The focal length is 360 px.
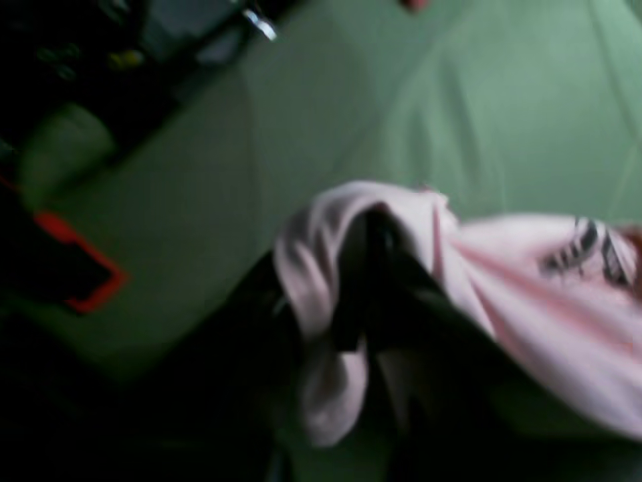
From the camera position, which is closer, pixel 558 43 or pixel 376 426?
pixel 376 426

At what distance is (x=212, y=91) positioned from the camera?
259 mm

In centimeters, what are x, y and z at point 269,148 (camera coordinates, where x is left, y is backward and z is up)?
(3.7, -26.2, 6.6)

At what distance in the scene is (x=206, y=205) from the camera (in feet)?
0.798

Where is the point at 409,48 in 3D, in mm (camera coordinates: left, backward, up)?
(-78, -314, 168)

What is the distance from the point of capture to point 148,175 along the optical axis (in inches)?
9.31

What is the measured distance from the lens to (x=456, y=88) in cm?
32.3

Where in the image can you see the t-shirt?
(574, 321)

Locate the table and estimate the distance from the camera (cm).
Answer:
(507, 101), 33.9 cm

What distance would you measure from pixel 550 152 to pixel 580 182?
4.3 centimetres

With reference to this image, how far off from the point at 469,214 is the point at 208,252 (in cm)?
21.0

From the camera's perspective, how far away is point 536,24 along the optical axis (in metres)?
0.368

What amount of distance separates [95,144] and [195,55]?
1.793 feet

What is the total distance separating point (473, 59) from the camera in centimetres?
33.5

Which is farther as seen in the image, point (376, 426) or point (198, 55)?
point (198, 55)

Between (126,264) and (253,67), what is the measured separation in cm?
16.4

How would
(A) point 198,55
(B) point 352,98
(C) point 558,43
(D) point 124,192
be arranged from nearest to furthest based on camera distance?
(D) point 124,192
(B) point 352,98
(C) point 558,43
(A) point 198,55

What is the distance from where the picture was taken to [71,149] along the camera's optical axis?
0.779 ft

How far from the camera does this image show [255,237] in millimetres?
248
